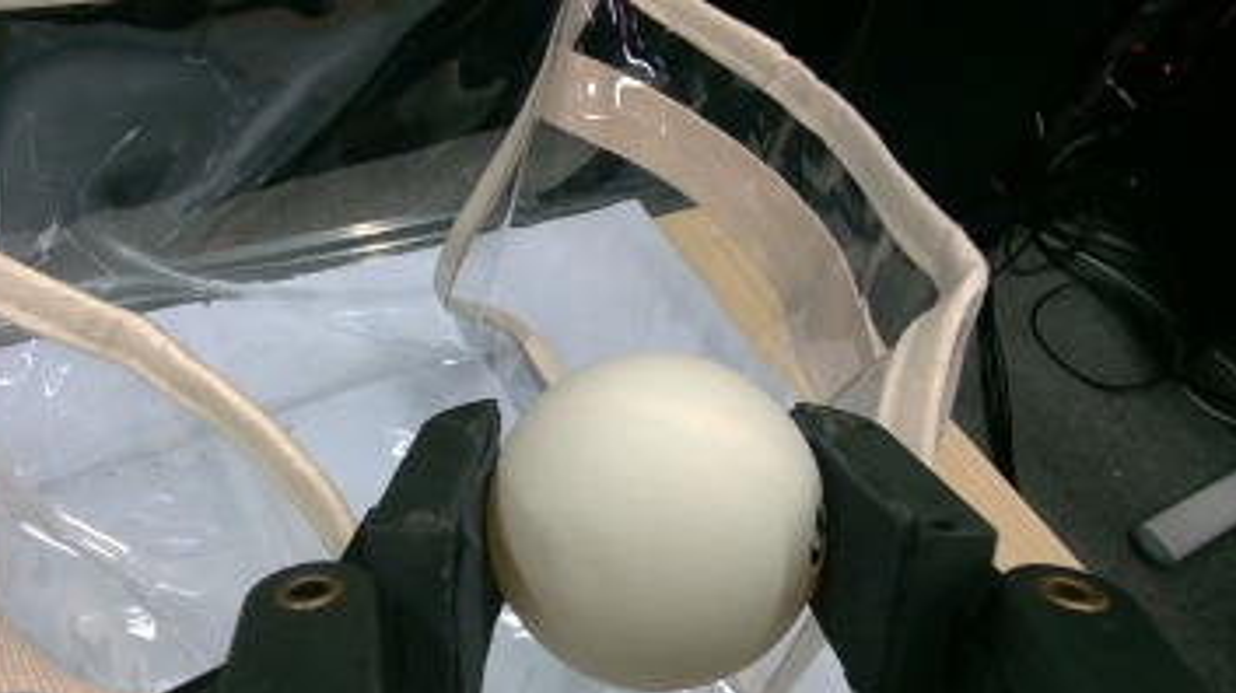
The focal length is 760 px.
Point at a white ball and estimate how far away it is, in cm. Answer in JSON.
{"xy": [653, 540], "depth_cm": 7.8}
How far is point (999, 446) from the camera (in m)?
1.23
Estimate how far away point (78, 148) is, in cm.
19.8
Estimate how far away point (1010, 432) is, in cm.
124.8
